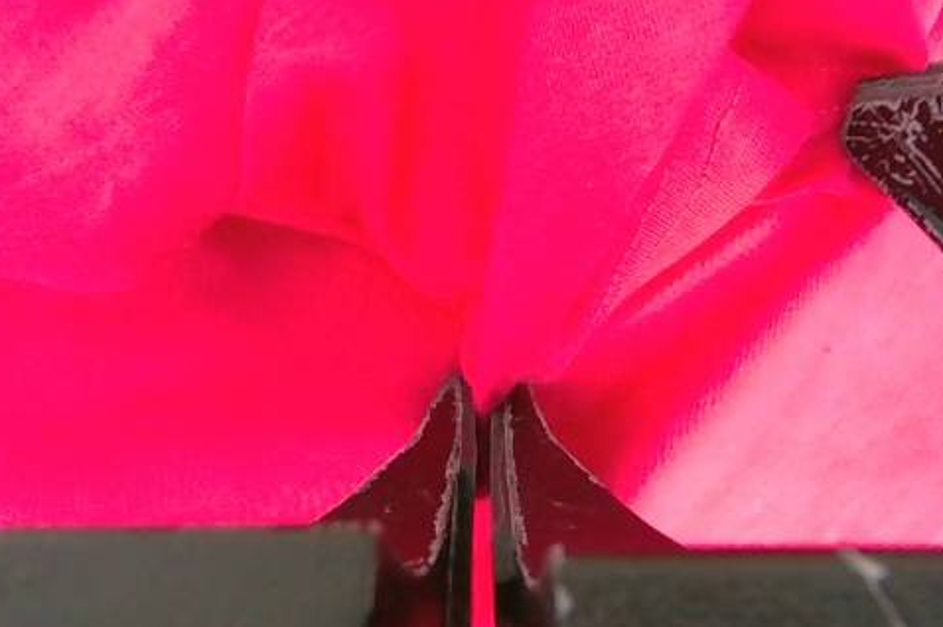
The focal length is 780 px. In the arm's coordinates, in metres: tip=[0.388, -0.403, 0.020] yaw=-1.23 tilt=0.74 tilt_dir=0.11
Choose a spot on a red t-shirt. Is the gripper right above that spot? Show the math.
Red t-shirt: at (148, 75)
Spot straight below the gripper: (484, 389)
Offset right in the image ≈ -0.053 m
Offset up in the image ≈ 0.056 m
Image right, in the arm's axes = (cos(yaw), sin(yaw)) = (cos(-1.23), sin(-1.23)) = (0.334, -0.942)
Image up, in the arm's axes = (-sin(yaw), cos(yaw)) = (0.942, 0.334)
Move = offset right * image right + offset up * image up = -0.053 * (0.334, -0.942) + 0.056 * (0.942, 0.334) = (0.035, 0.069) m
Target = tip + move = (0.388, -0.403) + (0.035, 0.069) = (0.423, -0.334) m
Distance to move = sqrt(0.035^2 + 0.069^2) = 0.077 m
Lined up (within 0.02 m)? 0.077 >= 0.02, so no
